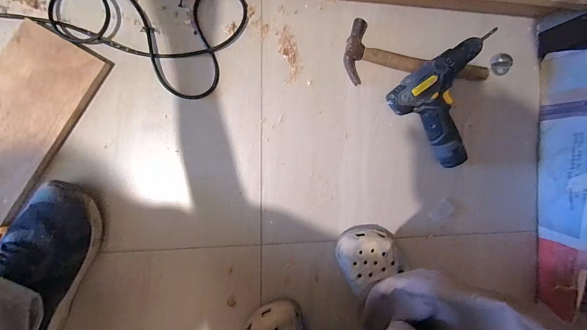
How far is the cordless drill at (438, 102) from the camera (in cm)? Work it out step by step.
Edge pixels: (400, 115), (497, 28)
Actual span ≈ 25.0 cm
Span in pixels = √((497 − 400)² + (115 − 28)²) = 130 px
Focal length ≈ 280 px
Depth = focal length × actual span / span in pixels = 280 × 25.0 / 130 = 53.8 cm
